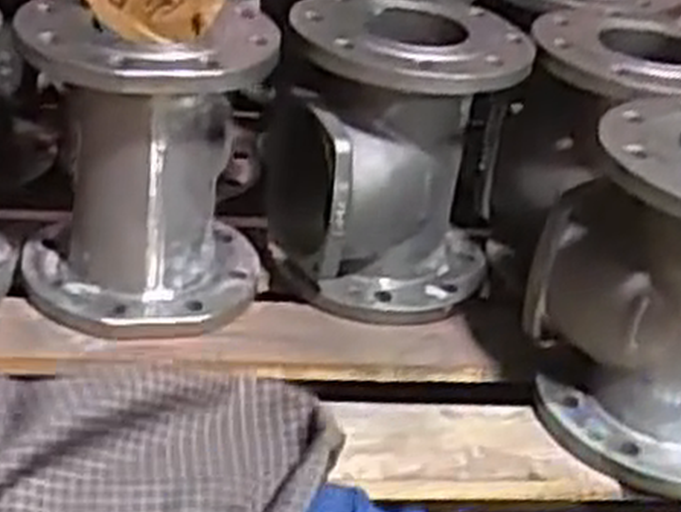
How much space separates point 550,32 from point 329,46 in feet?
0.685

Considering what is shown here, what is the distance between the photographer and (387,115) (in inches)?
40.07

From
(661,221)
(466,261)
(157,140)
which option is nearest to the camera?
(661,221)

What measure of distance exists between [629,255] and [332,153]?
257mm

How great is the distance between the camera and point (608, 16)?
1080 mm

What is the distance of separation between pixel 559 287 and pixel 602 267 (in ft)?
0.143

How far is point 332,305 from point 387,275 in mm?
60

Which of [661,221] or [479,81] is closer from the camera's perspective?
[661,221]

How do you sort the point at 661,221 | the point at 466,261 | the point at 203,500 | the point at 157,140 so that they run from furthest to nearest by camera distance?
the point at 466,261
the point at 157,140
the point at 661,221
the point at 203,500

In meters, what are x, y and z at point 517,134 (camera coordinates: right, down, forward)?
(0.166, -0.113, 1.095)

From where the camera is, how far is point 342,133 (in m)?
0.966

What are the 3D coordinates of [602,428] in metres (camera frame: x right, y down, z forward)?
(0.209, 0.138, 0.926)

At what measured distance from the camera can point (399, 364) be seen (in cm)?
102.5

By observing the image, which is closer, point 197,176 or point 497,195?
point 197,176

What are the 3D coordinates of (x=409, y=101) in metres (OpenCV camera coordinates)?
(0.058, -0.131, 0.992)

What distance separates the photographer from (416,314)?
1060 mm

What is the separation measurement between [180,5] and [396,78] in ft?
0.614

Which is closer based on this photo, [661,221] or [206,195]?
[661,221]

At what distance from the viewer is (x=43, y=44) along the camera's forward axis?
3.018 feet

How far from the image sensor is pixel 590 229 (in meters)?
0.906

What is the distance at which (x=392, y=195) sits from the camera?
1.030 metres

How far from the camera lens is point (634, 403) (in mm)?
904

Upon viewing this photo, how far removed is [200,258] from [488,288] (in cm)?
29.2
